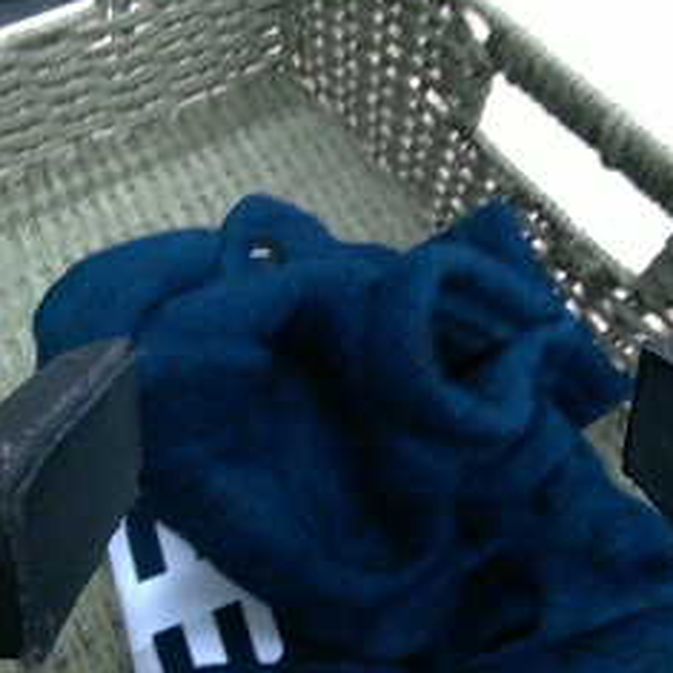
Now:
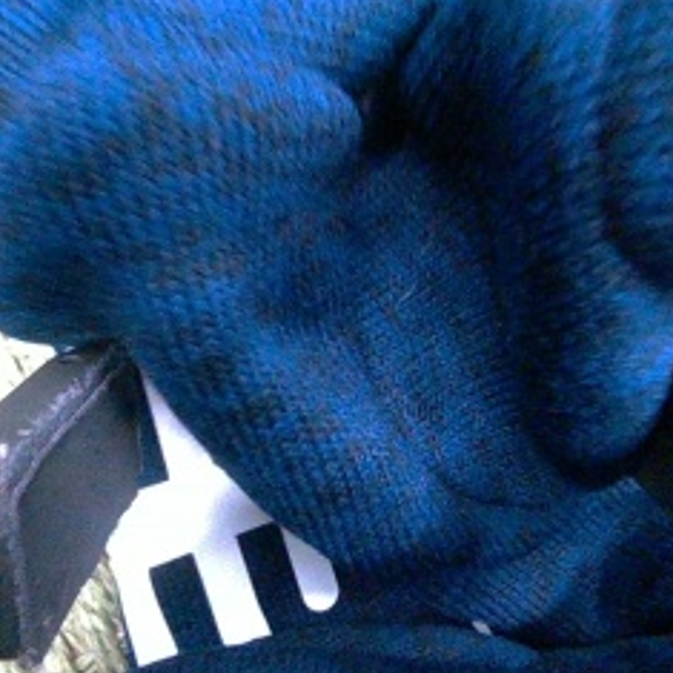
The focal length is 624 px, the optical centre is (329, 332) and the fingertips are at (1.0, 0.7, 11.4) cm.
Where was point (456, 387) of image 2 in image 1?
[339, 499]
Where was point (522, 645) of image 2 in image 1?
[408, 667]
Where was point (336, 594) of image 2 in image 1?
[281, 651]
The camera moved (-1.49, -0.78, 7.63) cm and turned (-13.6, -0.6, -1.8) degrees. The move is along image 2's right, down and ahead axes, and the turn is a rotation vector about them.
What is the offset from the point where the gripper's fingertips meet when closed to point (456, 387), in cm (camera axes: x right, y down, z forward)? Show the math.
Same point in image 1: (339, 499)
Lens distortion: small
With the camera's turn undone = (339, 499) rotated by (13.6, 0.6, 1.8) degrees = (342, 347)
Disparity in x = 342 - 456 = -114 px
Pixels from centre = 342 - 329 = 13 px
Depth = (focal length * move right - pixels from centre * move ahead) / disparity = (624 * (-1.49) - 13 * 7.63) / (-114) = (-929.76 - 99.19) / (-114) = -1028.95 / (-114) = 9.0 cm
Right of the camera = (x - centre x) * depth / focal length = (456 - 329) * 9.0 / 624 = 1.8 cm
Down from the camera = (y - centre y) * depth / focal length = (387 - 332) * 9.0 / 624 = 0.8 cm
Offset = (right, down, depth) - fingertips = (1.8, 0.8, 9.0) - (1.0, 0.7, 11.4) = (0.8, 0.1, -2.4) cm
Would closing now pinch that exact spot? yes
